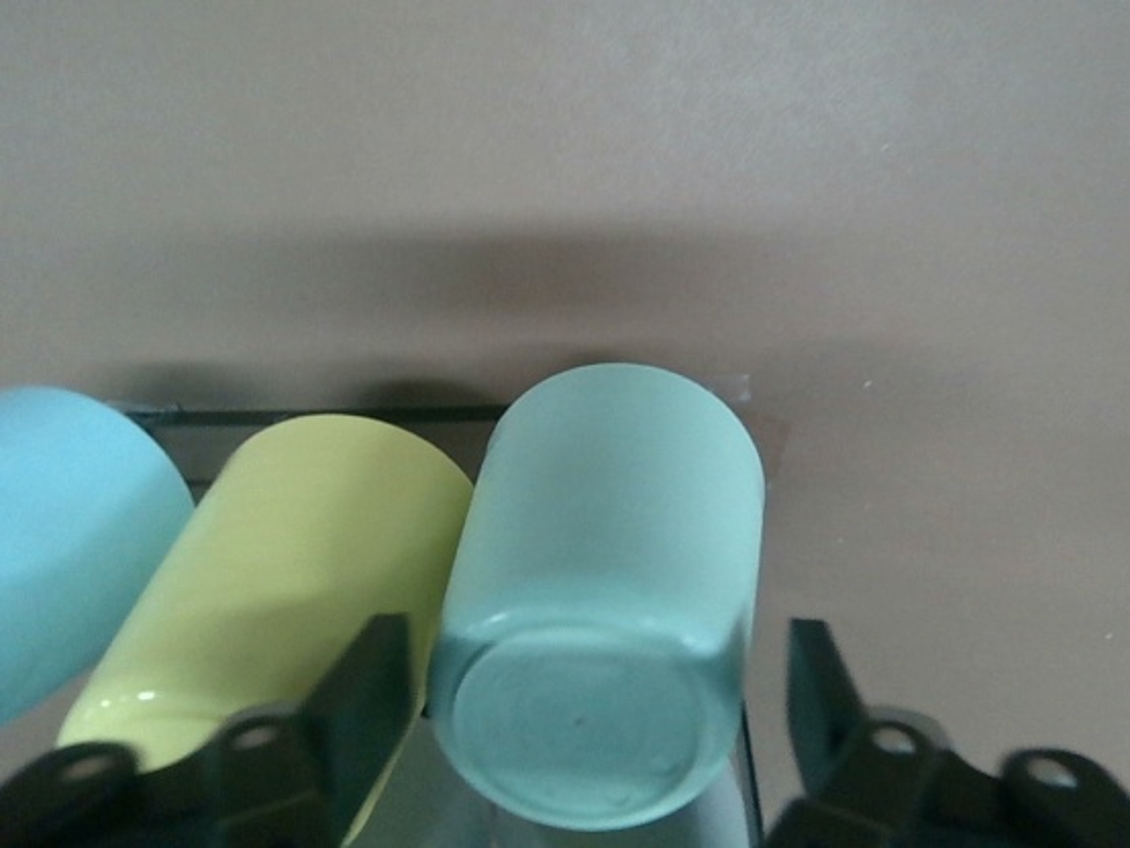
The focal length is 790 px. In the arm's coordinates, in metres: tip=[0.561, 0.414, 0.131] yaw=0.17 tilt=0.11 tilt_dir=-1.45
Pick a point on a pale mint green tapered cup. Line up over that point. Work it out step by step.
Pale mint green tapered cup: pixel (586, 665)
Spot straight below the gripper: (605, 649)
Gap right in the image: about -0.002 m
Gap up in the image: about 0.008 m (measured in the arm's xy plane; from this camera angle, the point appears below the landing spot)
Image right, in the arm's axes = (cos(yaw), sin(yaw)) = (cos(0.17), sin(0.17)) = (0.986, 0.169)
Image up, in the arm's axes = (-sin(yaw), cos(yaw)) = (-0.169, 0.986)
Move = gap right * image right + gap up * image up = -0.002 * (0.986, 0.169) + 0.008 * (-0.169, 0.986) = (-0.003, 0.008) m
Target = tip + move = (0.561, 0.414) + (-0.003, 0.008) = (0.558, 0.422) m
Distance to move = sqrt((-0.003)^2 + 0.008^2) = 0.009 m
Already lined up (within 0.02 m)? 0.009 < 0.02, so yes
